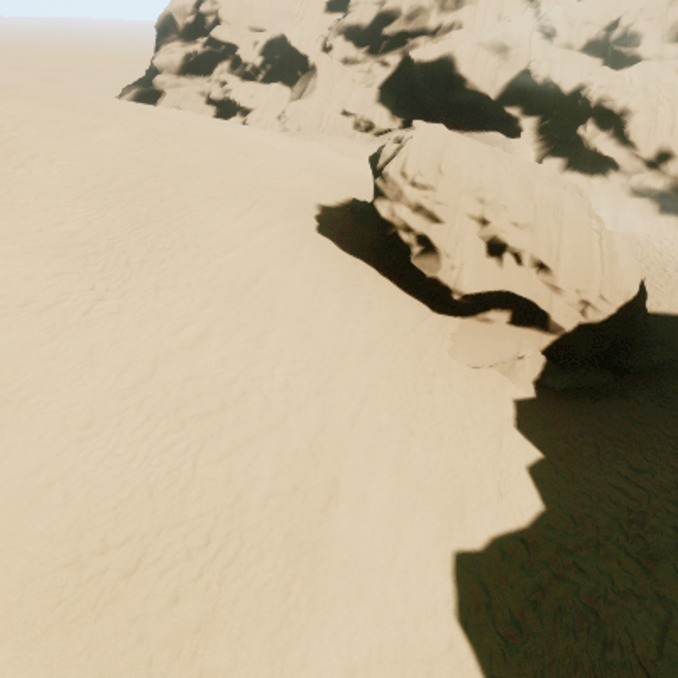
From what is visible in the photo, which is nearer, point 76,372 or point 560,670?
point 560,670

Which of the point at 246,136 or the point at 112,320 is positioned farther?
the point at 246,136

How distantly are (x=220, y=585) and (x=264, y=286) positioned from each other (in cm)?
828

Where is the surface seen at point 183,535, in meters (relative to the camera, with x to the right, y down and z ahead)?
(-2.36, 2.96, 8.07)

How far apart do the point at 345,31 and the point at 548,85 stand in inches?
926

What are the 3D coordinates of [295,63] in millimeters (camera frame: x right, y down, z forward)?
(-4697, -28802, 56519)

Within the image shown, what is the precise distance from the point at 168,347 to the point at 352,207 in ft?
45.4

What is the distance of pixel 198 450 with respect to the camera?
368 inches

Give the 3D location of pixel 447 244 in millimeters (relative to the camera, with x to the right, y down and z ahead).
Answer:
(3208, -2837, 16361)

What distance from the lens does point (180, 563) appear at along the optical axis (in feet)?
25.3

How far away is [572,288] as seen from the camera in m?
15.9

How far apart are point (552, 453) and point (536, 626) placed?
4.61 meters

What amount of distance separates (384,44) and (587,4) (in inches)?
703

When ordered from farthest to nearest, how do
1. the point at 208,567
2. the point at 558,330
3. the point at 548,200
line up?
the point at 548,200
the point at 558,330
the point at 208,567

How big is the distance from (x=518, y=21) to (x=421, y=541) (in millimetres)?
49138

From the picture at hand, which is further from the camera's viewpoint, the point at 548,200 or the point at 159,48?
the point at 159,48

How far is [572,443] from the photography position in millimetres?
13172

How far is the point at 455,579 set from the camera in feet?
29.6

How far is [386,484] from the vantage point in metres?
10.1

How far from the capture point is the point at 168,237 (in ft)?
48.5

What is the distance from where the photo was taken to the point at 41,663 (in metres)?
6.26

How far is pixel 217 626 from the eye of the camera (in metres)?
7.18

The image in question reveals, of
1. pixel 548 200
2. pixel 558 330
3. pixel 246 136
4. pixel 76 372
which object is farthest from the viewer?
pixel 246 136
